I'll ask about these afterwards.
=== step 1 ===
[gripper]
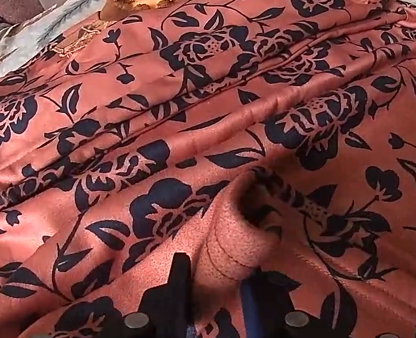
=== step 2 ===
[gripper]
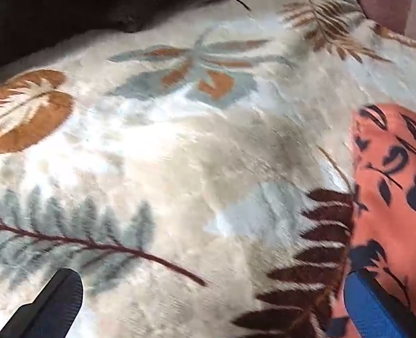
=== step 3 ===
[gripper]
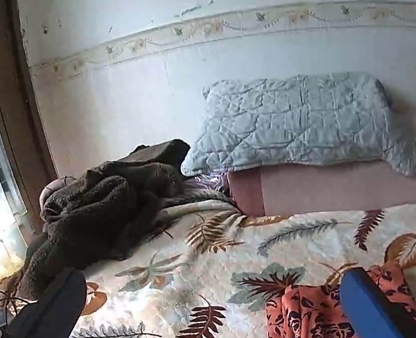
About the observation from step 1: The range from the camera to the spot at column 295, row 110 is 0.17 m.
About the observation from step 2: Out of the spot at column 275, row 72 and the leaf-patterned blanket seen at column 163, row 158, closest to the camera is the leaf-patterned blanket seen at column 163, row 158.
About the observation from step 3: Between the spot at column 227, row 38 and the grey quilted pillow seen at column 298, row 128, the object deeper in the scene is the spot at column 227, row 38.
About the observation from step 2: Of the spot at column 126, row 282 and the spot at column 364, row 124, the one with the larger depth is the spot at column 364, row 124.
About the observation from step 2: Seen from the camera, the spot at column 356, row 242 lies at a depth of 0.15 m.
